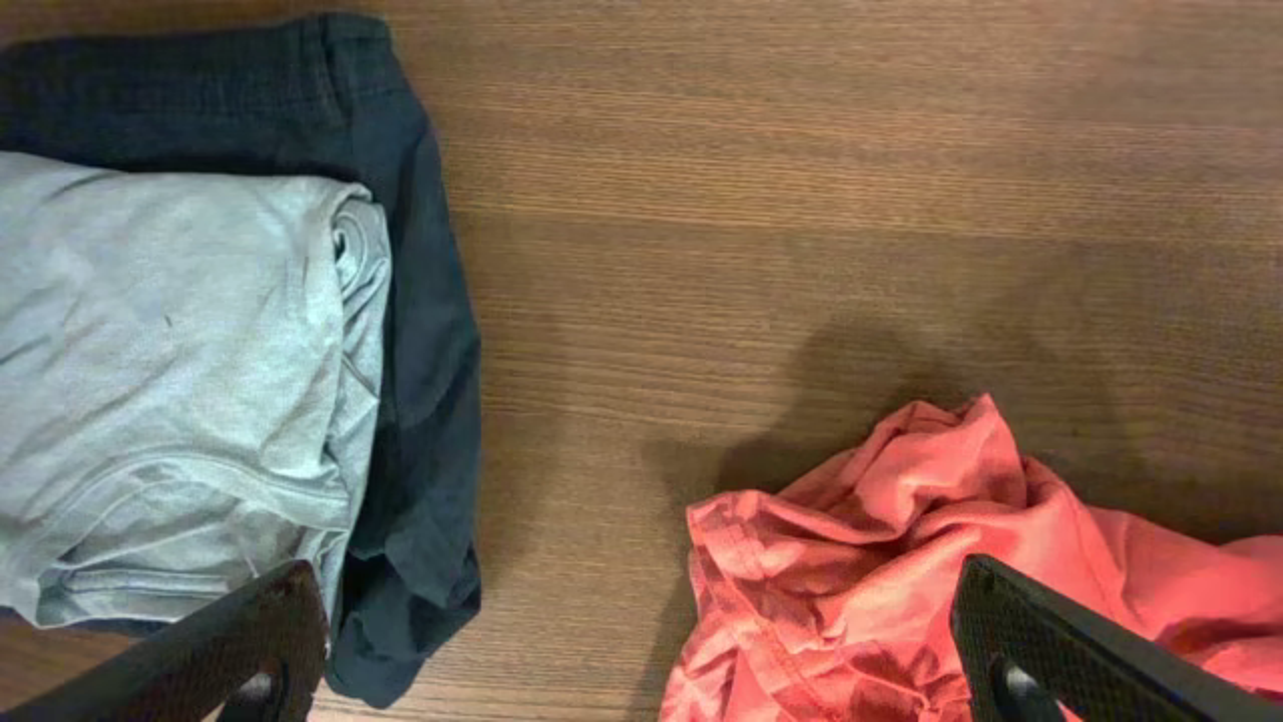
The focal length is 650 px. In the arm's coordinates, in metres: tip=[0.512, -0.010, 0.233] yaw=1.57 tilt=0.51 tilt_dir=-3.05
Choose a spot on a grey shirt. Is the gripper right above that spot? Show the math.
Grey shirt: at (193, 283)
Where the gripper would land: (666, 451)
Error right in the image ~ -0.214 m
Error up in the image ~ 0.078 m
Image right, in the arm's axes = (cos(yaw), sin(yaw)) = (cos(1.57), sin(1.57)) = (0.001, 1.000)
Image up, in the arm's axes = (-sin(yaw), cos(yaw)) = (-1.000, 0.001)
Move = error right * image right + error up * image up = -0.214 * (0.001, 1.000) + 0.078 * (-1.000, 0.001) = (-0.078, -0.214) m
Target = tip + move = (0.512, -0.010) + (-0.078, -0.214) = (0.434, -0.224) m
Distance to move = sqrt((-0.078)**2 + (-0.214)**2) = 0.228 m
Lined up (within 0.02 m)? 0.228 >= 0.02, so no
